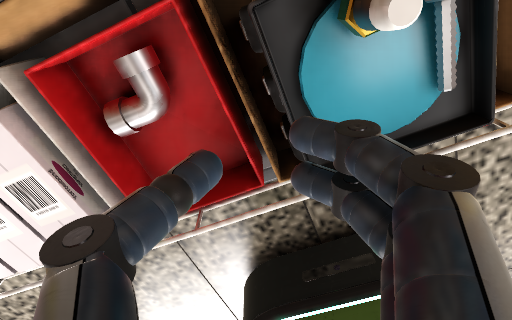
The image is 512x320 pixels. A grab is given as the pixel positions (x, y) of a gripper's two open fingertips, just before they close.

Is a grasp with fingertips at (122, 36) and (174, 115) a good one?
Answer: No

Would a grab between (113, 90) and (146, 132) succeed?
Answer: Yes

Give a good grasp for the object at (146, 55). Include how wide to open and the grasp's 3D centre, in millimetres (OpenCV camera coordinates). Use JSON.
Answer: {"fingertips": [[122, 81], [181, 108]], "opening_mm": 58, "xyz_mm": [-101, -63, 265]}

